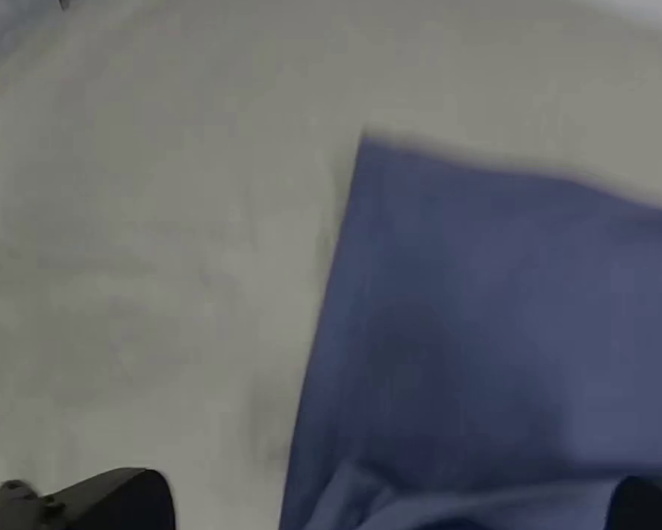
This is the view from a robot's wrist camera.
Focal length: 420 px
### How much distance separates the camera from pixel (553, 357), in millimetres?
~202 mm

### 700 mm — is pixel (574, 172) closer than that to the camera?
yep

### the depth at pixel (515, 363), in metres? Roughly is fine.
~0.20 m

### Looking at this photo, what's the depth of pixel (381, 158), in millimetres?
~302 mm

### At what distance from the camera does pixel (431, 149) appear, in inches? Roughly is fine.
~12 in

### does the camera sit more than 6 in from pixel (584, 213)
yep

